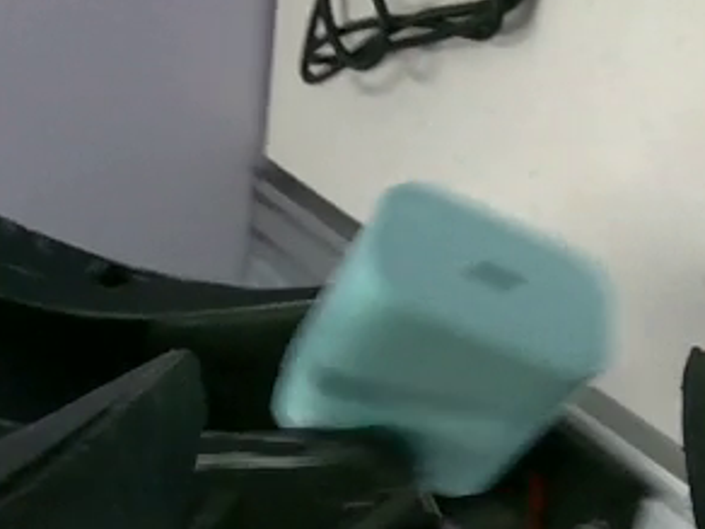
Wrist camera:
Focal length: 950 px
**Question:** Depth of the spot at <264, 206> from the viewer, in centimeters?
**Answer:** Around 73.0cm

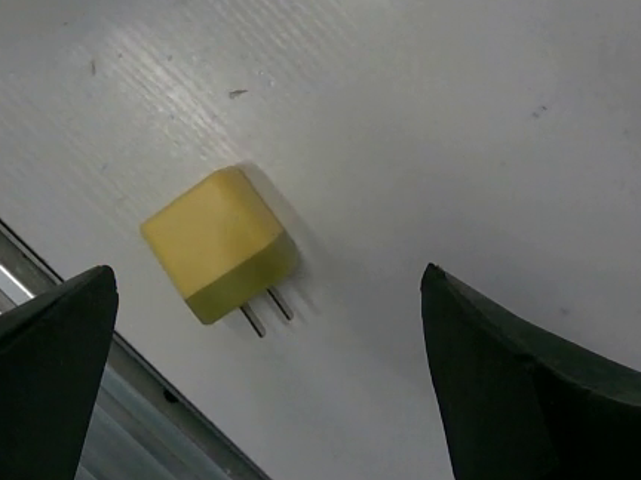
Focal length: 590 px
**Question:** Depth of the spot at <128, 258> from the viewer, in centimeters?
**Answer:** Around 23.6cm

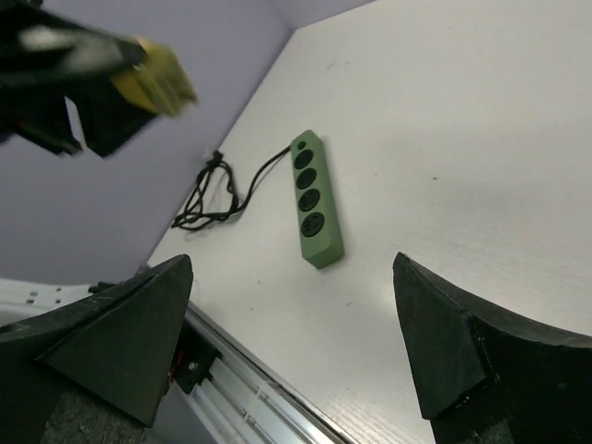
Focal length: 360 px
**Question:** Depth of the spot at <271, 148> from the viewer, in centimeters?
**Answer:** Around 70.7cm

